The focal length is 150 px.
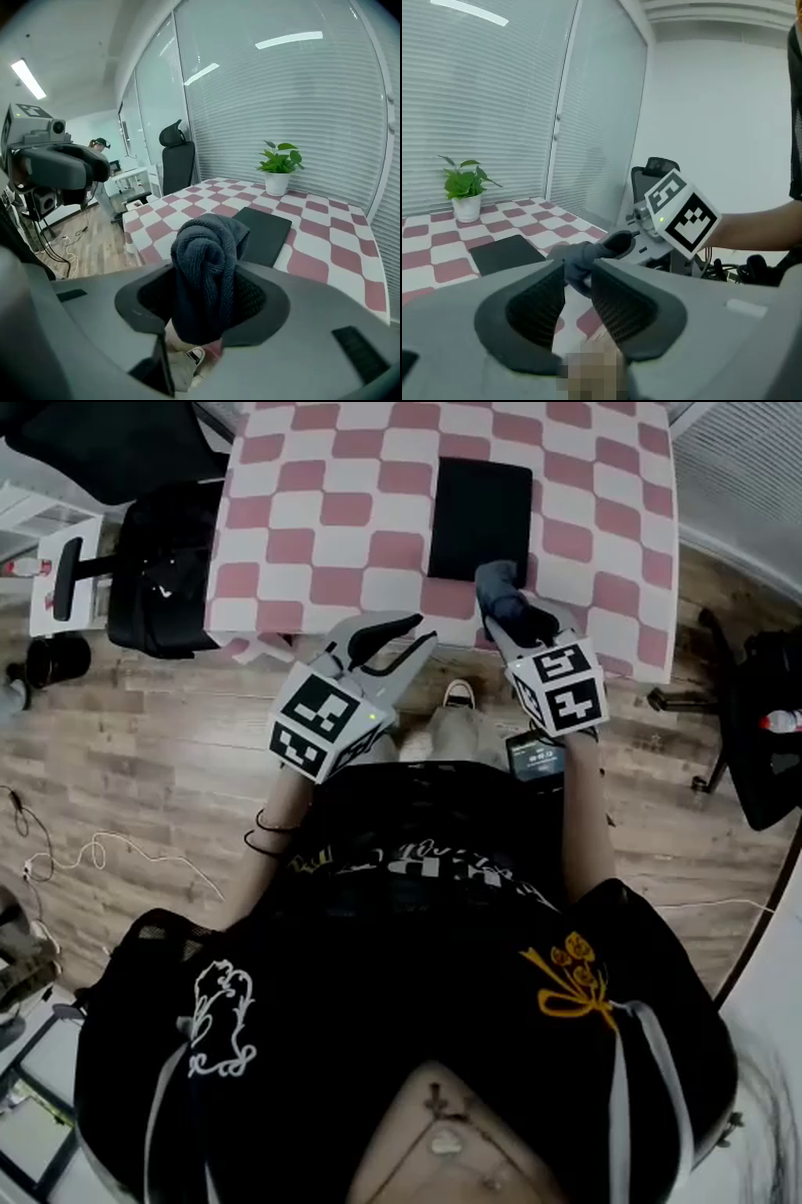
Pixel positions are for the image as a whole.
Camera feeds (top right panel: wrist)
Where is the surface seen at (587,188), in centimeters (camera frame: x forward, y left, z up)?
(117.4, 11.2, 8.2)

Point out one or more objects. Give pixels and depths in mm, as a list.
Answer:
- cloth (582, 258): 202 mm
- notebook (506, 254): 324 mm

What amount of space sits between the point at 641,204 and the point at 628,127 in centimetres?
140.0

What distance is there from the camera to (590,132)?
99.7 cm

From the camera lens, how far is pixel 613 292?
9.1 cm

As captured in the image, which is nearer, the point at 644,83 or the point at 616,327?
the point at 616,327

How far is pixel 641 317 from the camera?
68 mm

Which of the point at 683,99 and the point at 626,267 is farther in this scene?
the point at 683,99

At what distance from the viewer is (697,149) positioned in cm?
142.3

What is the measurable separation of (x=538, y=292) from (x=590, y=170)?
1097mm

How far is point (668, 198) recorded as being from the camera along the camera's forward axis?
18.0 centimetres

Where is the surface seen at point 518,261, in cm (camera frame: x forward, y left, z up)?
(31.8, 19.0, -14.7)

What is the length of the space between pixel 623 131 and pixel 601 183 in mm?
529

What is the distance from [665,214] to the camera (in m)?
0.166

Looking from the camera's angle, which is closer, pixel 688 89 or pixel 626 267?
pixel 626 267

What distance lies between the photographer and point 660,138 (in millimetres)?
1537

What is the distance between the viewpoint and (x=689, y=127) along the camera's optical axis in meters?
1.409

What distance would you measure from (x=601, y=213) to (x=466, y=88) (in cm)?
136.4
